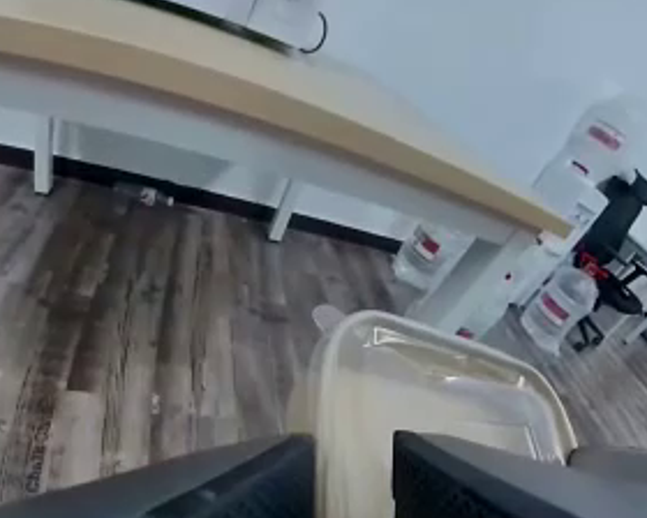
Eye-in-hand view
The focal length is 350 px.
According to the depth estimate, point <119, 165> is one thousand three hundred nine millimetres from the camera.
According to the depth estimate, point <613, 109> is one thousand four hundred seventy-nine millimetres from the camera.
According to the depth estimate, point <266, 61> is three hundred twenty-seven millimetres from the camera.
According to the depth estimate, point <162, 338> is nine hundred forty-three millimetres from the camera.
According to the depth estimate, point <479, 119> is one thousand four hundred eighty-eight millimetres from the camera.
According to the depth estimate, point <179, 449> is seven hundred twenty-five millimetres from the camera.
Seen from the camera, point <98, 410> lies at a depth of seven hundred thirteen millimetres.
